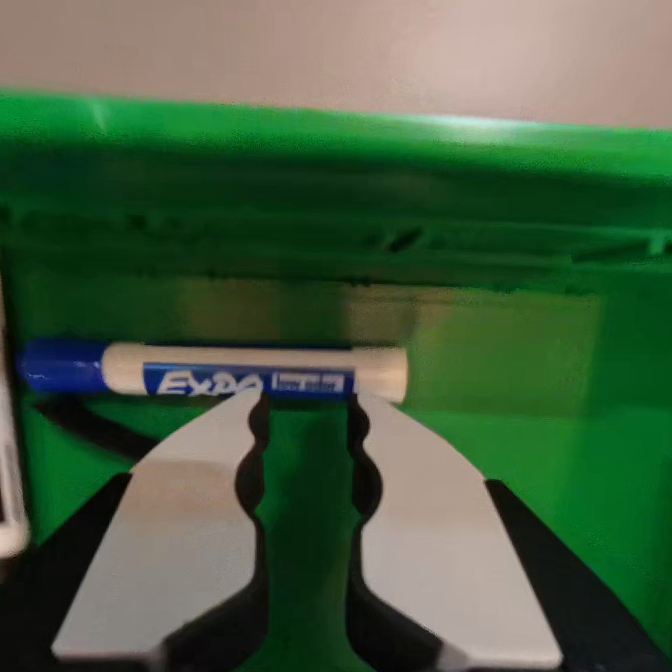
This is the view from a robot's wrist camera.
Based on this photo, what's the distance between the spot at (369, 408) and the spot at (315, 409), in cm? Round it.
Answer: around 5 cm
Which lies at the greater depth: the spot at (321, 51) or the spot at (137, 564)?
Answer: the spot at (321, 51)
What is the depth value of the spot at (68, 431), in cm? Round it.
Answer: around 15 cm
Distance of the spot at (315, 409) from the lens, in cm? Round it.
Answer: around 16 cm
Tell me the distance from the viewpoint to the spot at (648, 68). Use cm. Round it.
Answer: around 16 cm
